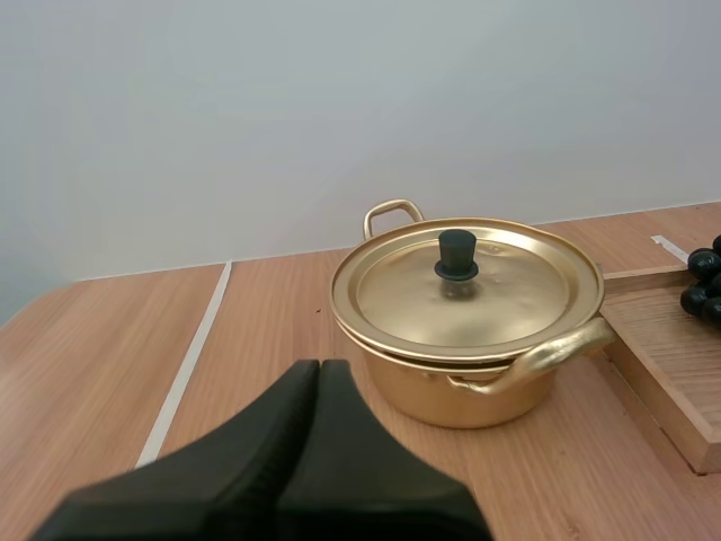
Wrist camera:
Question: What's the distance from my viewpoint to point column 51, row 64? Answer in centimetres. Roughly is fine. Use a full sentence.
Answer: Measured from the camera, point column 51, row 64 is 40cm away.

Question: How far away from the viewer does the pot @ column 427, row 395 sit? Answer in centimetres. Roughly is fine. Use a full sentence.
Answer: Looking through the camera, the pot @ column 427, row 395 is about 25cm away.

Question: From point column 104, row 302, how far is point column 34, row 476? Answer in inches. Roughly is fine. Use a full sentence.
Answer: The Euclidean distance from point column 104, row 302 to point column 34, row 476 measures 8in.

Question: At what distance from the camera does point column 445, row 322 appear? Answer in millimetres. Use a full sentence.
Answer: Looking through the camera, point column 445, row 322 is about 248mm away.

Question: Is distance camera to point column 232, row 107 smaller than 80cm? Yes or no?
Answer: Yes

